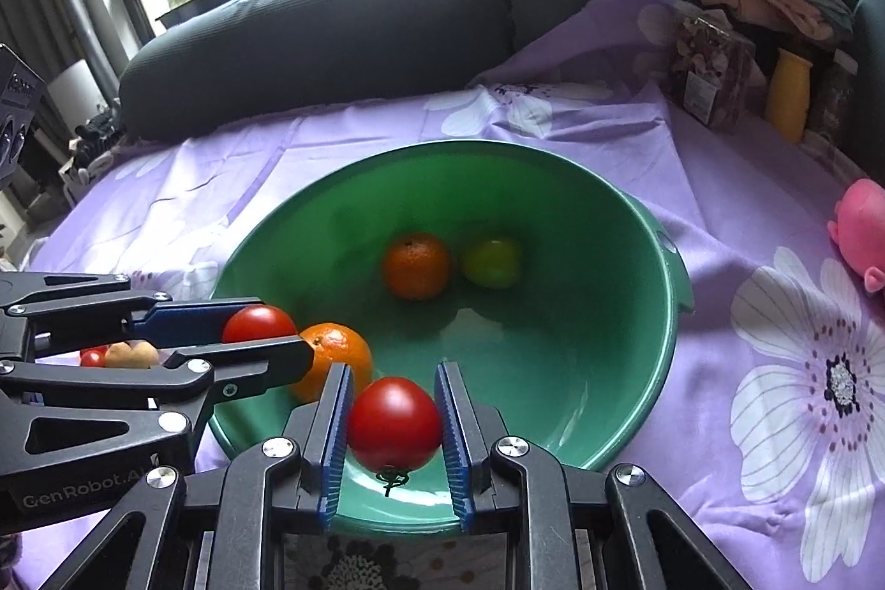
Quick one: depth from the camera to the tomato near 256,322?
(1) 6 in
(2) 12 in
1
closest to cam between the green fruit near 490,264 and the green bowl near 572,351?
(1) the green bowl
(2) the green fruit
1
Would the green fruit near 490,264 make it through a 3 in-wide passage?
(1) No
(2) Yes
2
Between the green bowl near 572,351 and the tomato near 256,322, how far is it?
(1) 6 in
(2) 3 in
1
